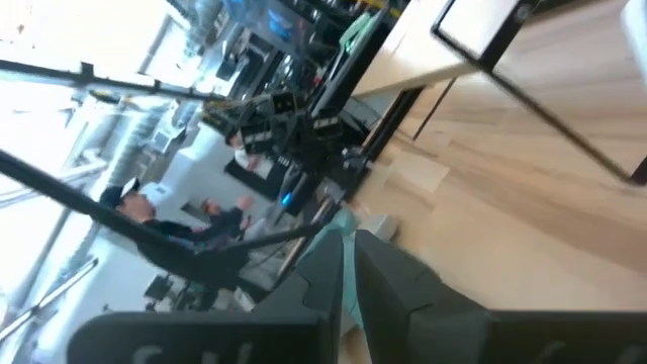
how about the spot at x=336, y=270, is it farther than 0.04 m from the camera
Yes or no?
Yes.
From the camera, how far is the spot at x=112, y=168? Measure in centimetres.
452.9 cm.
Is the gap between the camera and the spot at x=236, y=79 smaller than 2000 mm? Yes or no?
No.
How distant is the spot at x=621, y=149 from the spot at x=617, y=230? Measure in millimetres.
69 mm.
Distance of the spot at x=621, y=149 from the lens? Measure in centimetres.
24.3 cm.
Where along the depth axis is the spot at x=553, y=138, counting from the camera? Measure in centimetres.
30.9 cm.
